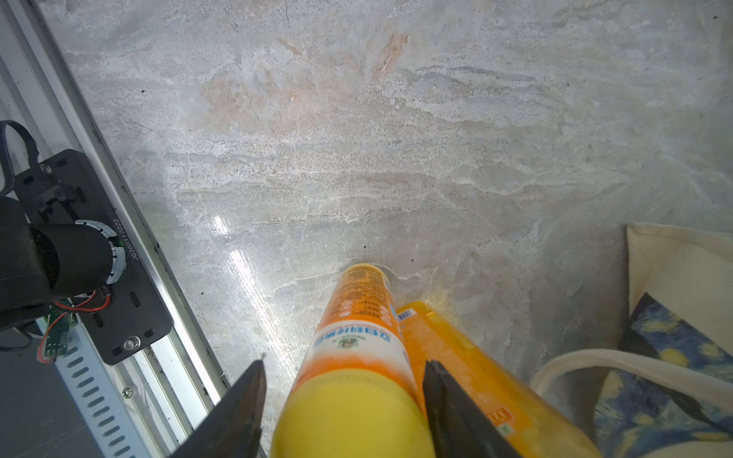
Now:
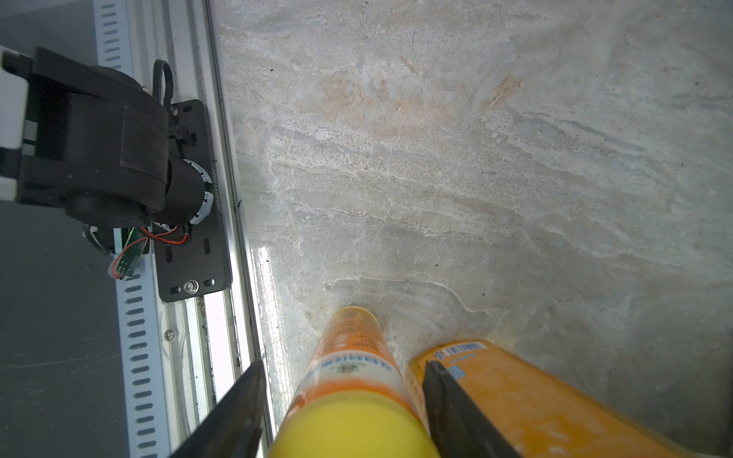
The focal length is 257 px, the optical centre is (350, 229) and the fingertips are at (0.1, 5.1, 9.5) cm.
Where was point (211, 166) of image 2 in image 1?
[111, 217]
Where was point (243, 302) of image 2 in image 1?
[193, 337]
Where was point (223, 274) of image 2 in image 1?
[162, 320]
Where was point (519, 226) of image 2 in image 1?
[432, 187]
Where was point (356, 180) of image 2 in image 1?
[268, 187]
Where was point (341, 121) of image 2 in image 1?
[235, 129]
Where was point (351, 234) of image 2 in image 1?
[277, 242]
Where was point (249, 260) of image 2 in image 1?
[186, 296]
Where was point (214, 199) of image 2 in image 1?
[126, 250]
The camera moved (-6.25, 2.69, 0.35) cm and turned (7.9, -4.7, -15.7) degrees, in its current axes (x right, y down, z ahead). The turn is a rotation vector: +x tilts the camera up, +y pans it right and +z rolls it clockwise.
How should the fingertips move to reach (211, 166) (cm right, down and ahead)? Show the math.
Match in image 1: (111, 217)
Lens distortion: small
With the camera's turn undone = (111, 217) rotated by (-7.9, 4.7, 15.7) degrees = (156, 195)
Disparity in x = 156 − 211 = -55 px
Pixels from centre = 156 − 350 = -194 px
Depth = (focal length × move right − pixels from centre × move ahead) ÷ disparity = (257 × (-6.25) − (-194) × 0.35) ÷ (-55) = (-1606.25 − (-67.9)) ÷ (-55) = -1538.35 ÷ (-55) = 28.0 cm
Right of the camera ≈ -15.2 cm
Down from the camera ≈ -6.3 cm
Offset = (right, down, depth) − fingertips = (-15.2, -6.3, 28.0) − (0.1, 5.1, 9.5) = (-15.3, -11.4, 18.5) cm
Is that point where the fingertips would close? no
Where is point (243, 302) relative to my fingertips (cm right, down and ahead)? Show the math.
Match in image 1: (193, 337)
Lens distortion: small
With the camera's turn undone = (193, 337) rotated by (-7.9, 4.7, 15.7) degrees = (185, 329)
Disparity in x = 185 − 243 = -58 px
Pixels from centre = 185 − 350 = -165 px
Depth = (focal length × move right − pixels from centre × move ahead) ÷ disparity = (257 × (-6.25) − (-165) × 0.35) ÷ (-58) = (-1606.25 − (-57.75)) ÷ (-58) = -1548.5 ÷ (-58) = 26.7 cm
Right of the camera ≈ -11.1 cm
Down from the camera ≈ 7.1 cm
Offset = (right, down, depth) − fingertips = (-11.1, 7.1, 26.7) − (0.1, 5.1, 9.5) = (-11.2, 2.0, 17.2) cm
Is that point where the fingertips would close? no
